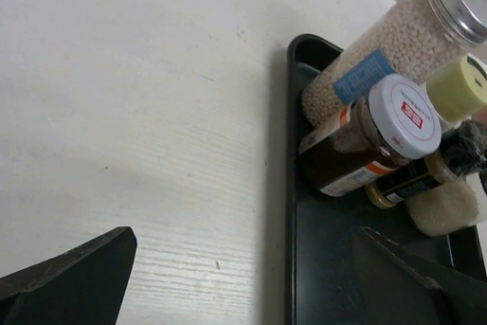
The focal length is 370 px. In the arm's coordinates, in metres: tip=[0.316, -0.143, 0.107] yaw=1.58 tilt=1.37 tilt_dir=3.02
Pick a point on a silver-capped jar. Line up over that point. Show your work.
Silver-capped jar: at (403, 38)
Going straight down, the gripper lands at: (161, 281)
Error right in the picture ≈ 0.111 m
Error up in the picture ≈ 0.155 m
Picture right, in the arm's axes = (cos(yaw), sin(yaw)) = (cos(1.58), sin(1.58)) = (-0.009, 1.000)
Picture up, in the arm's axes = (-sin(yaw), cos(yaw)) = (-1.000, -0.009)
Move = error right · picture right + error up · picture up = 0.111 · (-0.009, 1.000) + 0.155 · (-1.000, -0.009) = (-0.156, 0.110) m
Target = tip + move = (0.316, -0.143) + (-0.156, 0.110) = (0.160, -0.033) m
Distance to move = √((-0.156)² + 0.110²) = 0.191 m
Lined up to begin with (within 0.02 m)? 0.191 ≥ 0.02, so no
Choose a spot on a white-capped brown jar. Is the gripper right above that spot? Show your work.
White-capped brown jar: at (364, 137)
Going straight down, the gripper lands at: (161, 281)
Error right in the picture ≈ 0.106 m
Error up in the picture ≈ 0.095 m
Picture right, in the arm's axes = (cos(yaw), sin(yaw)) = (cos(1.58), sin(1.58)) = (-0.009, 1.000)
Picture up, in the arm's axes = (-sin(yaw), cos(yaw)) = (-1.000, -0.009)
Move = error right · picture right + error up · picture up = 0.106 · (-0.009, 1.000) + 0.095 · (-1.000, -0.009) = (-0.096, 0.105) m
Target = tip + move = (0.316, -0.143) + (-0.096, 0.105) = (0.220, -0.038) m
Distance to move = √((-0.096)² + 0.105²) = 0.142 m
Lined up (within 0.02 m)? 0.142 ≥ 0.02, so no
